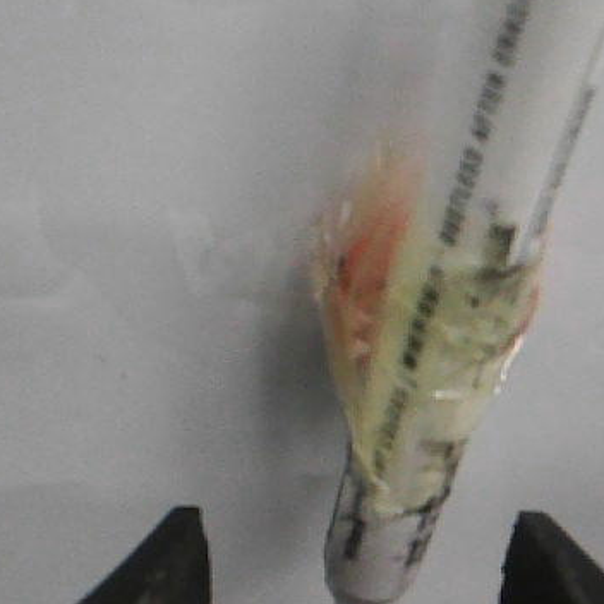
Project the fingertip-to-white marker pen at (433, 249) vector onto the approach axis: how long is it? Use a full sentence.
The forward offset of the white marker pen at (433, 249) from the gripper's fingertips along the gripper's axis is 0.018 metres.

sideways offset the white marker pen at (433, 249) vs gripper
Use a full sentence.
The left/right displacement of the white marker pen at (433, 249) relative to the tool tip is 0.011 metres to the right.

